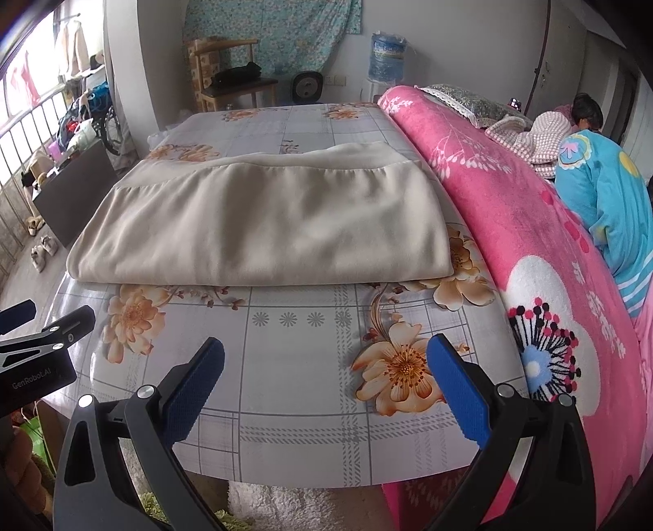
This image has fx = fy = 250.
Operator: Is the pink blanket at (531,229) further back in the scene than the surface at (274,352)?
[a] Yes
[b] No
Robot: [a] Yes
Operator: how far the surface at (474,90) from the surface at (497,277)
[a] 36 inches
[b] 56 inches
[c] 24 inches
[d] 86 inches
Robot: [d] 86 inches
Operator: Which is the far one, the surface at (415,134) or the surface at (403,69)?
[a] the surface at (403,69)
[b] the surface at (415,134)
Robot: [a] the surface at (403,69)
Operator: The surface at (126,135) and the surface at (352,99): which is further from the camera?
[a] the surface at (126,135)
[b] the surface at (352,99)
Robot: [b] the surface at (352,99)
